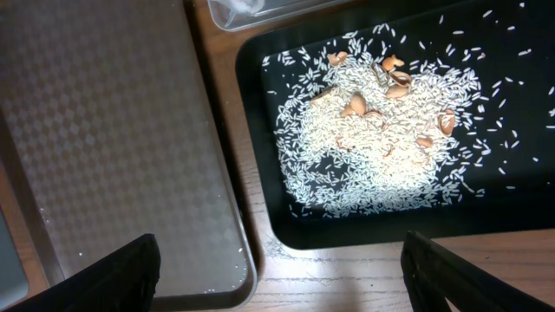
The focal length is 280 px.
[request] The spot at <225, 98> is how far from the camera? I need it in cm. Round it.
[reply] 28 cm
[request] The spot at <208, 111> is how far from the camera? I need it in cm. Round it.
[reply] 28 cm
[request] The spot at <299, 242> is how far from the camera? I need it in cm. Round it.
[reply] 26 cm
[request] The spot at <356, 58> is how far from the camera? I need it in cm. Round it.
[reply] 24 cm
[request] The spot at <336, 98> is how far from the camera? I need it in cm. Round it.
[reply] 25 cm
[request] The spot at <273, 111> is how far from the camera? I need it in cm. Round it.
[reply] 27 cm
